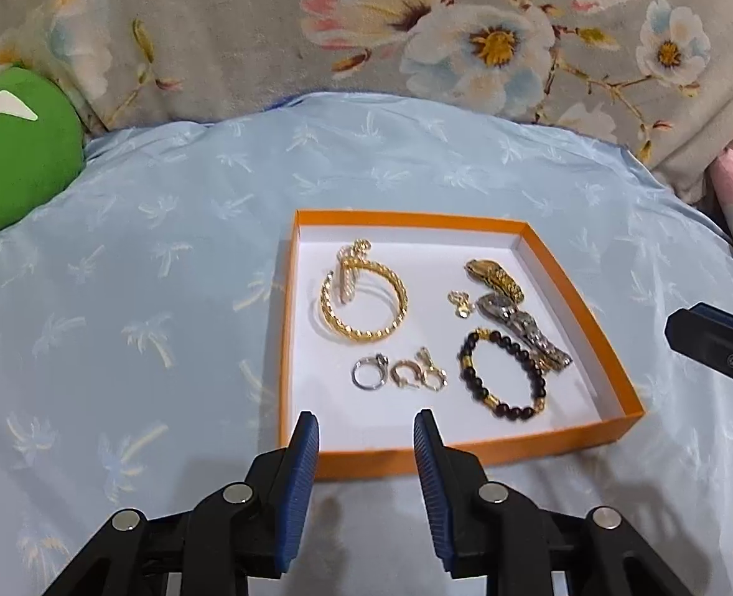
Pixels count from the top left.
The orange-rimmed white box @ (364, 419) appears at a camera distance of twenty centimetres.
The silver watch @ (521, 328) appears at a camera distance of twenty-six centimetres.
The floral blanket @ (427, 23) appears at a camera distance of forty-one centimetres.
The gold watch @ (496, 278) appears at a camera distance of twenty-nine centimetres.
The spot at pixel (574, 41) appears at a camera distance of forty centimetres.
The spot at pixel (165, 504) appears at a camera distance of fifteen centimetres.
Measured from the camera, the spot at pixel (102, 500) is fourteen centimetres away.
